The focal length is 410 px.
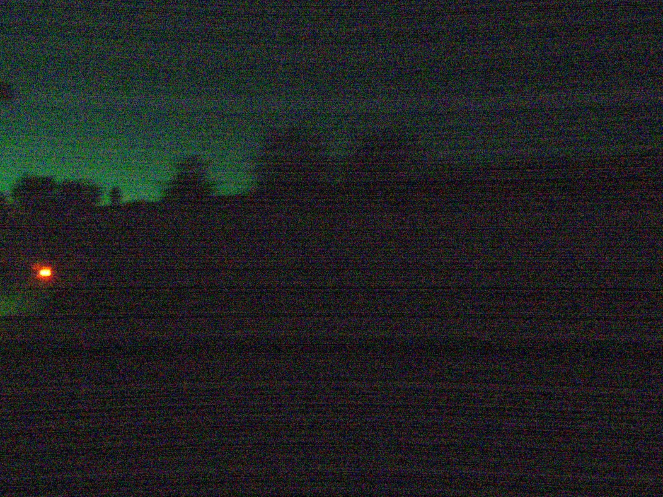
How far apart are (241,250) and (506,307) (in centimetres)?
1222

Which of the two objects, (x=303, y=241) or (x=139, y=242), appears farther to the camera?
(x=139, y=242)

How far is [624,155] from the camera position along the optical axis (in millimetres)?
25280

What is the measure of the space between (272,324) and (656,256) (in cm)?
990

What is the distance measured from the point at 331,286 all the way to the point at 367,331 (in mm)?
5437

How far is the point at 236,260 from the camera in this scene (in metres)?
17.8

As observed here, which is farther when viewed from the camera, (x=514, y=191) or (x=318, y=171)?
(x=318, y=171)

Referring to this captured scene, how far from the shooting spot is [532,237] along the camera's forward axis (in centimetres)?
1304

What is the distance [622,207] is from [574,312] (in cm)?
636

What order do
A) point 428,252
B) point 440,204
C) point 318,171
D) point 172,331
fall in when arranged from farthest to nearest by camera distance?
point 318,171, point 440,204, point 428,252, point 172,331

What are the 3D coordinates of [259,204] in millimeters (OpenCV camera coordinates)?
(-4174, -2425, 23431)

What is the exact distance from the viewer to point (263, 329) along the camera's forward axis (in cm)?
868

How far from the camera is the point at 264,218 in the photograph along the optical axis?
24132 millimetres

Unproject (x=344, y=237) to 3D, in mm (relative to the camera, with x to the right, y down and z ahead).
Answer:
(551, -481, 17856)

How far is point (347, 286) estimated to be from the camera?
1373 cm

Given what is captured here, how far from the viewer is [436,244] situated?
14.0 metres

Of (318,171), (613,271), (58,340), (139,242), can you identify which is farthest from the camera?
(318,171)

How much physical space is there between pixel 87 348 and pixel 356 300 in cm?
760

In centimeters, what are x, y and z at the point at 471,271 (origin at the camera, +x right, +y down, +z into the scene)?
(430, 70, 1274)

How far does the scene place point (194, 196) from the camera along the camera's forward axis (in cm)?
2438

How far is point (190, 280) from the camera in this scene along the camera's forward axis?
17801 millimetres

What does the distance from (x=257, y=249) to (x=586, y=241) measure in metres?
12.7

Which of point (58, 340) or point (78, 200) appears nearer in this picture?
point (58, 340)
